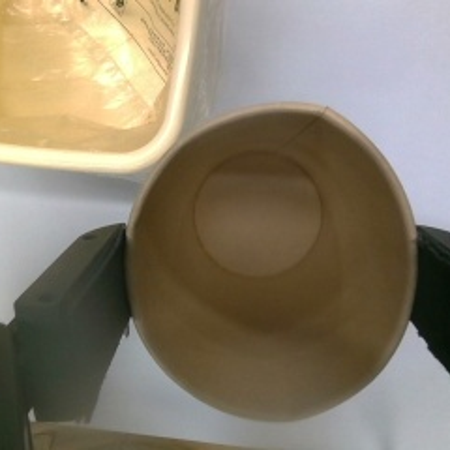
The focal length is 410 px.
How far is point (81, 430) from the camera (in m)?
0.354
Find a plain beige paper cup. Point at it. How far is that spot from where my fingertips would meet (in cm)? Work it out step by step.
Where the fingertips would meet: at (262, 248), depth ≈ 11.2 cm
Plain beige paper cup: at (269, 255), depth ≈ 16.5 cm
Ahead = object depth - fingertip depth = 16.5 - 11.2 = 5.3 cm
Right of the fingertips ≈ 0.7 cm
Down from the fingertips ≈ 0.6 cm
Total distance = sqrt(ahead^2 + right^2 + down^2) = sqrt(5.3^2 + 0.7^2 + 0.6^2) = 5.4 cm
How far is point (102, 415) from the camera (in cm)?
35.2
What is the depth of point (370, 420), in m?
0.359
